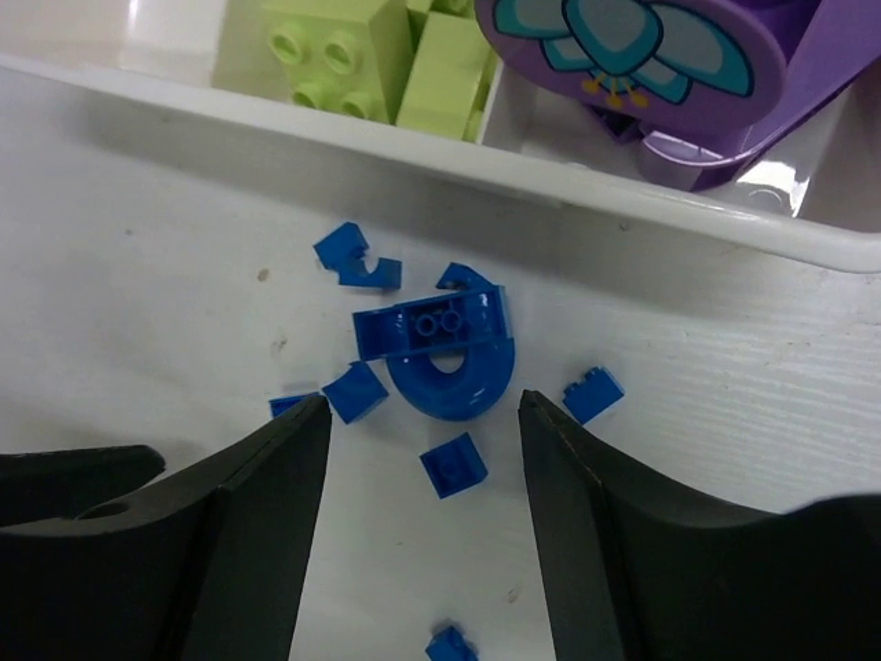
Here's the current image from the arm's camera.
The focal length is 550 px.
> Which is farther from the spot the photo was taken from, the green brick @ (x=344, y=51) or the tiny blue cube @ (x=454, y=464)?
I'd go with the tiny blue cube.
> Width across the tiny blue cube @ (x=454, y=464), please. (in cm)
Roughly 1.8 centimeters.
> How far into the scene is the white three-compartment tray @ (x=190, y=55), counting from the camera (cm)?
20.7 centimeters, roughly.
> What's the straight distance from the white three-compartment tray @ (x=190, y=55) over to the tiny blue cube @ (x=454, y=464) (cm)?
~18.3 centimeters
